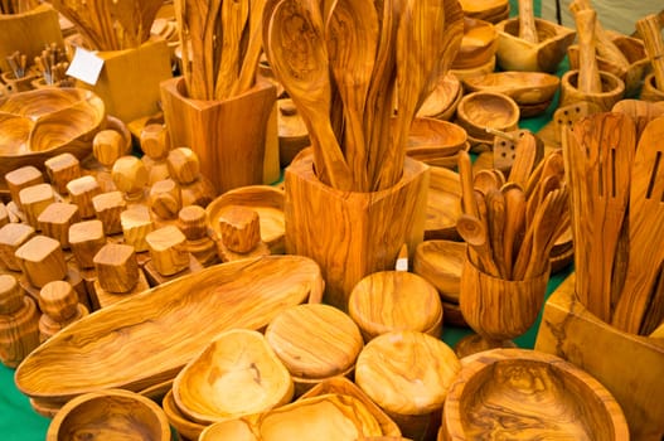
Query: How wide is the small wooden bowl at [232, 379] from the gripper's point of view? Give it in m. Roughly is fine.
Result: That'd be about 0.10 m.
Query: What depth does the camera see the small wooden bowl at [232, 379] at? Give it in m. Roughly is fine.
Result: Its depth is about 0.86 m.
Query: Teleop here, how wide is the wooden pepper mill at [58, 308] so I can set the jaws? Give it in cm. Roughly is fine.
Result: 4 cm
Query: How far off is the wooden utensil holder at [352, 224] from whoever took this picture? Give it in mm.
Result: It's about 928 mm away.
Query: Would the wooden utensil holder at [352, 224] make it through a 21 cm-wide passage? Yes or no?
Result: yes
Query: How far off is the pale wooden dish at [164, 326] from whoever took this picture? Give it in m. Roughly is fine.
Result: Approximately 0.94 m.
